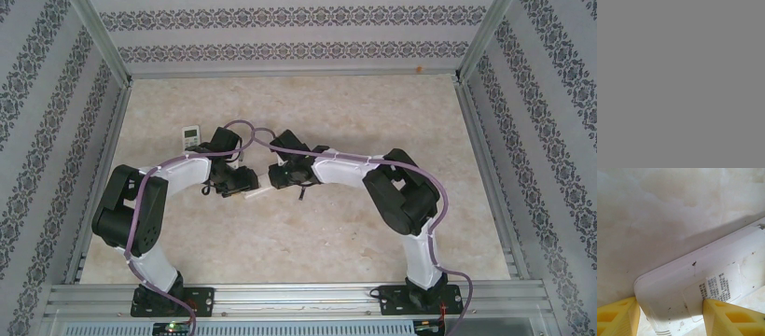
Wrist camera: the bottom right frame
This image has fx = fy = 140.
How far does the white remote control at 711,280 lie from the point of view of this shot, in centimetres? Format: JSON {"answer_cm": 8.7}
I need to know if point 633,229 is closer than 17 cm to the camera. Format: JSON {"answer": true}
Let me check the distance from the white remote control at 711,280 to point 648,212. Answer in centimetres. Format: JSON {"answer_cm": 5.6}
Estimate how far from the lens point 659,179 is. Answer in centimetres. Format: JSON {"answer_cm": 7.4}
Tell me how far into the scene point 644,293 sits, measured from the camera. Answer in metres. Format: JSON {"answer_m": 0.076}
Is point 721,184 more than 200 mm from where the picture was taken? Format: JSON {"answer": false}
